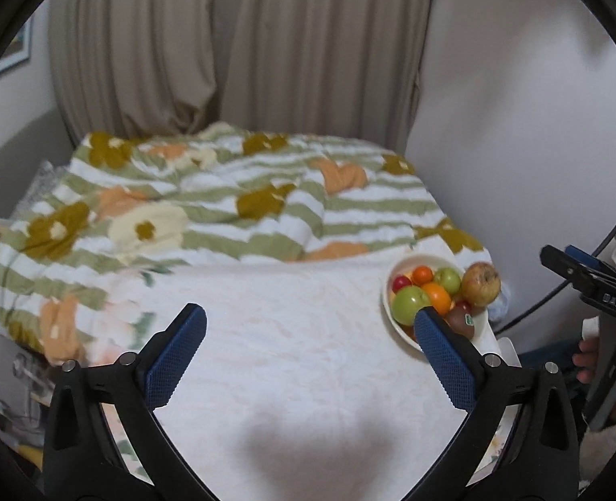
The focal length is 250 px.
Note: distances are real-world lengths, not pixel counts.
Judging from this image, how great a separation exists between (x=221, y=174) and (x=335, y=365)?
814 mm

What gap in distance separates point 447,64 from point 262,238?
3.811 feet

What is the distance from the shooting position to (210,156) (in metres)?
0.94

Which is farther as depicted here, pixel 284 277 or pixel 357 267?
pixel 357 267

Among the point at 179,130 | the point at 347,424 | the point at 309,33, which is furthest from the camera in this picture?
the point at 179,130

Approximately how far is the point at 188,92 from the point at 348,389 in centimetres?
128.6

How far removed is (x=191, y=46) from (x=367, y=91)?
3.245ft

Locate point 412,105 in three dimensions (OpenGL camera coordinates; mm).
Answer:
(587, 799, -1122)

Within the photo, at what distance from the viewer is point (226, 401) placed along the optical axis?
25.3 cm

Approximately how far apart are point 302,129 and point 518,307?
138.3cm

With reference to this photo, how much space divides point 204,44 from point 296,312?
1.18m

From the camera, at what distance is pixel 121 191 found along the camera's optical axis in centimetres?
68.9

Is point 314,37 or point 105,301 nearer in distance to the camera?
point 105,301

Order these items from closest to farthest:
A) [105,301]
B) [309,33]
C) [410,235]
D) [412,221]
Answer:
[105,301] < [410,235] < [412,221] < [309,33]

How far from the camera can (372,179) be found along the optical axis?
957mm

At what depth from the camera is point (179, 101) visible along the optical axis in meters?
0.94

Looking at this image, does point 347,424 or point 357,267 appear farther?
point 357,267

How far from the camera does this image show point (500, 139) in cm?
64.9

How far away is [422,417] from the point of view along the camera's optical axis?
9.83 inches

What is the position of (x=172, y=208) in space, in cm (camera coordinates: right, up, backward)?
(-41.8, 12.4, -67.7)

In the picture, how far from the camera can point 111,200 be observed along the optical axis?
0.66 m

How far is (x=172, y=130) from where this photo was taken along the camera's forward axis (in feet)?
3.51

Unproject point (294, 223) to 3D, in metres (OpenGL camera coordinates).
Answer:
(-0.035, 0.072, -0.651)
